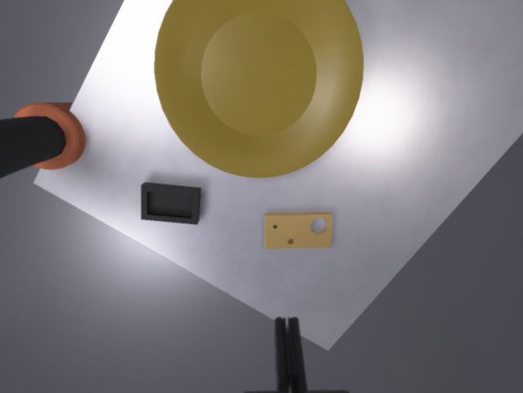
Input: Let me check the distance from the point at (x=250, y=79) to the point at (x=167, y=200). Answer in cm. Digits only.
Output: 20.9
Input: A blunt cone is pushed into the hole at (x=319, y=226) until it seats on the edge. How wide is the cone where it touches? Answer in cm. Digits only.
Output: 2.8
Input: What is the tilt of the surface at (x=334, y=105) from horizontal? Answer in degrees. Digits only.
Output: 21
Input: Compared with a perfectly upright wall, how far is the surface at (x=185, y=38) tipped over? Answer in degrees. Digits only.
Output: 69
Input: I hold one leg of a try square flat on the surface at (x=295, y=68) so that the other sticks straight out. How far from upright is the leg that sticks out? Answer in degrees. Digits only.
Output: 0
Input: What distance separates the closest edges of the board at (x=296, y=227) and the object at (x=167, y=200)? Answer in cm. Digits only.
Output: 9.9
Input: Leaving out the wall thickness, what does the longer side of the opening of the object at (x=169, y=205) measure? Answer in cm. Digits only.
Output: 6.5
